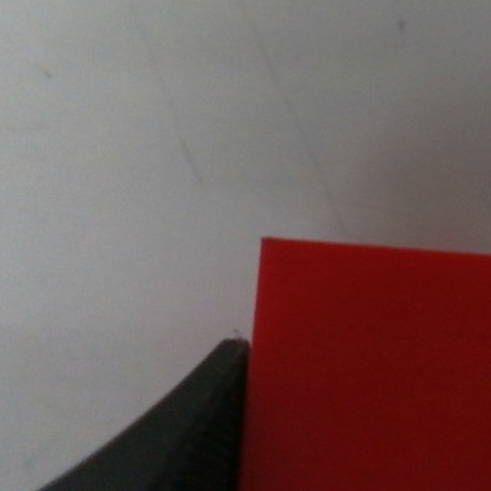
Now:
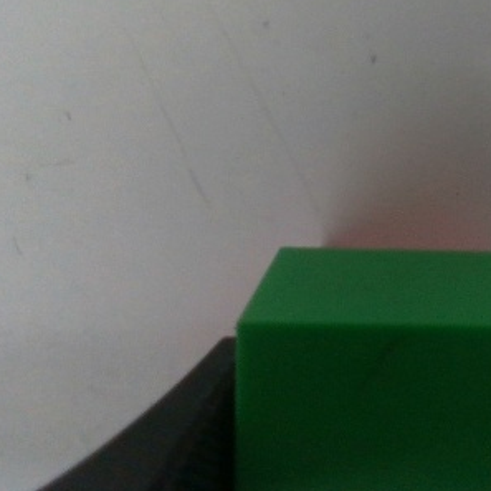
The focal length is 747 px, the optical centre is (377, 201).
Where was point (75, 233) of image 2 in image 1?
[41, 210]
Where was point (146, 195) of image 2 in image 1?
[128, 168]
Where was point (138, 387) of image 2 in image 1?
[99, 400]
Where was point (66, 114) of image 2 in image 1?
[44, 72]
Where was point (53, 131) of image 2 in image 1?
[27, 90]
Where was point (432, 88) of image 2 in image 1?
[466, 60]
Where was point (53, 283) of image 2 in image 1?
[9, 268]
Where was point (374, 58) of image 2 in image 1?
[401, 24]
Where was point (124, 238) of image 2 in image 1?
[99, 218]
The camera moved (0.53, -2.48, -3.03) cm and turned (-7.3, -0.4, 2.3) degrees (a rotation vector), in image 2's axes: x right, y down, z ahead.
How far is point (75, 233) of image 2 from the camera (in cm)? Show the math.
In image 1: (41, 210)
Lens distortion: small
Without the rotation = (41, 210) rotated by (7.3, 0.4, -2.3) degrees = (44, 128)
Disparity in y = 128 − 233 = -105 px
Pixels from centre = 128 − 201 = -73 px
Depth = (focal length × move down − pixels from centre × move ahead) ÷ disparity = (747 × (-2.48) − (-73) × (-3.03)) ÷ (-105) = (-1852.56 − 221.19) ÷ (-105) = -2073.75 ÷ (-105) = 19.8 cm
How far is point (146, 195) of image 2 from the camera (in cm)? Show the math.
In image 1: (128, 168)
Lens distortion: small
Without the rotation = (128, 168) rotated by (7.3, 0.4, -2.3) degrees = (128, 82)
Disparity in y = 82 − 195 = -113 px
Pixels from centre = 82 − 201 = -119 px
Depth = (focal length × move down − pixels from centre × move ahead) ÷ disparity = (747 × (-2.48) − (-119) × (-3.03)) ÷ (-113) = (-1852.56 − 360.57) ÷ (-113) = -2213.13 ÷ (-113) = 19.6 cm
